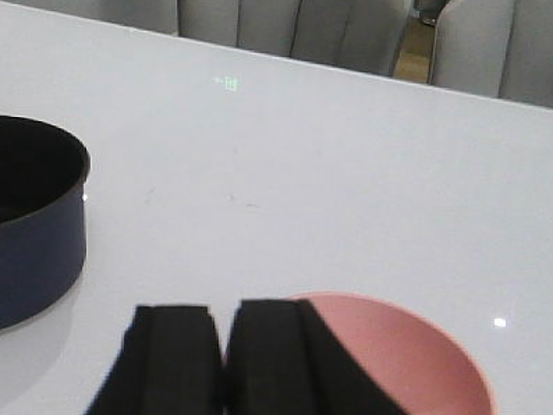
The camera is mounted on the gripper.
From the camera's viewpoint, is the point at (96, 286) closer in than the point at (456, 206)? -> yes
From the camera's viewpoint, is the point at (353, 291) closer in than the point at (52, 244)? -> no
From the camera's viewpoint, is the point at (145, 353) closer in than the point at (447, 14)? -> yes
